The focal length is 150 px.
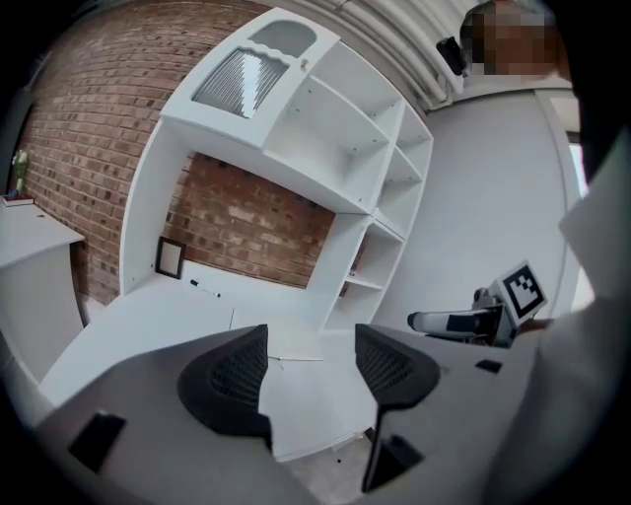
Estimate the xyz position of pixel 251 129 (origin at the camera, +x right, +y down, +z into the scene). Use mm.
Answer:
(-159, -303, 291)

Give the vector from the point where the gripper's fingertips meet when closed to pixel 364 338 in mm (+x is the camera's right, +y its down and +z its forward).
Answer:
(22, 1, -27)

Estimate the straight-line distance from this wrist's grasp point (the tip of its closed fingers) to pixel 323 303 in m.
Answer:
0.52

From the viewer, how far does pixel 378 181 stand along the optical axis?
0.52m

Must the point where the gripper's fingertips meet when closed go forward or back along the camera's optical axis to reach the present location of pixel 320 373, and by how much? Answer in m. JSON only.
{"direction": "forward", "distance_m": 0.270}

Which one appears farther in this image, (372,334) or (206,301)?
(206,301)

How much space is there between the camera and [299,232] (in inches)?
29.82

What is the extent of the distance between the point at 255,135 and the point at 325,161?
17.25 inches

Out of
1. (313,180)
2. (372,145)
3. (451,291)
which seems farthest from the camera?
(451,291)

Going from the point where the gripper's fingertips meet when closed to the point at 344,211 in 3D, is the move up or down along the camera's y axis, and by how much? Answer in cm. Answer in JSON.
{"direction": "up", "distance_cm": 23.2}

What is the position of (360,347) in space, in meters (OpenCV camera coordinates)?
(0.029, 0.063, 0.087)

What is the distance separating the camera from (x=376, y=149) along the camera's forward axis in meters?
0.56

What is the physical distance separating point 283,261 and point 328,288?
28.9 cm

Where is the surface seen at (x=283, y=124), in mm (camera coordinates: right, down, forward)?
(-146, -565, 535)

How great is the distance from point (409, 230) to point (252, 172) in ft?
2.49

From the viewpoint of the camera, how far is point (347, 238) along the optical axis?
0.60 meters

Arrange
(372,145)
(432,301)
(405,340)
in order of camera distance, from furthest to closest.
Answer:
(432,301)
(372,145)
(405,340)

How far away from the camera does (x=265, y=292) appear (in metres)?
0.68

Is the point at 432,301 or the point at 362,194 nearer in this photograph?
the point at 362,194

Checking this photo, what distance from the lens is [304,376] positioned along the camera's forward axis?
0.35 m

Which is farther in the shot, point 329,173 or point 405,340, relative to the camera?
point 329,173

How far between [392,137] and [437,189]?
673 millimetres

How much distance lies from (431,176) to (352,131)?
0.85 meters

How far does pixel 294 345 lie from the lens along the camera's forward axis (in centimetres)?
45.1

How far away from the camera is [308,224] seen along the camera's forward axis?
76.6 centimetres

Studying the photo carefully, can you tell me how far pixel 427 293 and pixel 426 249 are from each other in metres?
0.29

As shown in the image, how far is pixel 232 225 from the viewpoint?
24.36 inches
